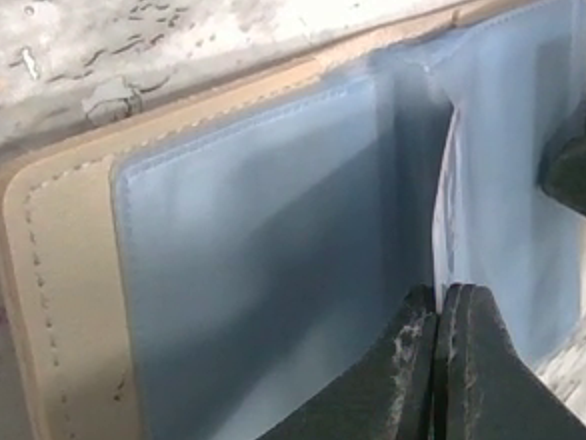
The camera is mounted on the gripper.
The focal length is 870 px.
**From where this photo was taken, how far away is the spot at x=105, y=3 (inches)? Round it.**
approx. 5 in

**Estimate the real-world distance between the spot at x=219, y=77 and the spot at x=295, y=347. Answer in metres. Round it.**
approx. 0.05 m

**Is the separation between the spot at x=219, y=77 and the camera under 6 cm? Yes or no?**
no

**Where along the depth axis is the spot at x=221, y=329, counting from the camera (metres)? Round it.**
approx. 0.14 m

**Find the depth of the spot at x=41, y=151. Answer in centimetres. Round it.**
approx. 12 cm

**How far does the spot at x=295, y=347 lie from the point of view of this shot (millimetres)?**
approx. 157 mm

